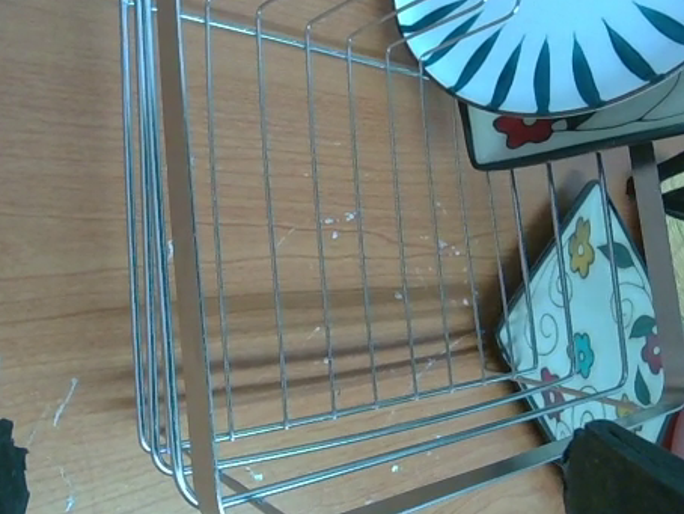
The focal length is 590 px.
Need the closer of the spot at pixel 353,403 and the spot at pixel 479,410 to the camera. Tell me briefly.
The spot at pixel 353,403.

